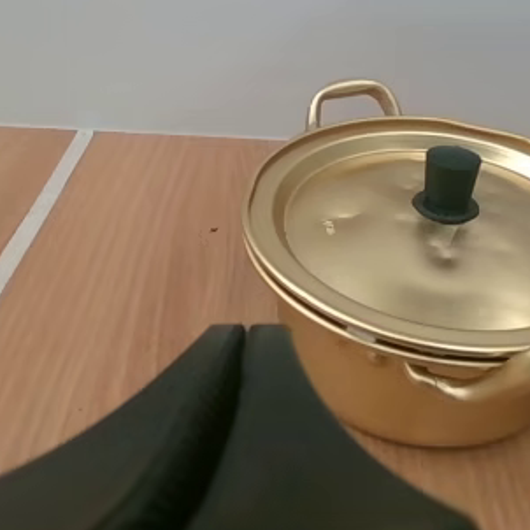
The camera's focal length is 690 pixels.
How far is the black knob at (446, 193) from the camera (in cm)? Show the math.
Actual size ≈ 3.1 cm
Opposite edges: (445, 223), (448, 146)
Size in the image = sqrt((448 - 445)^2 + (223 - 146)^2) = 77 px
Distance from the camera = focal length * actual size / size in the image = 690 * 3.1 / 77 = 27.8 cm
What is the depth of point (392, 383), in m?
0.24
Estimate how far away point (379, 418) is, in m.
0.26
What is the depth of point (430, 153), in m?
0.28
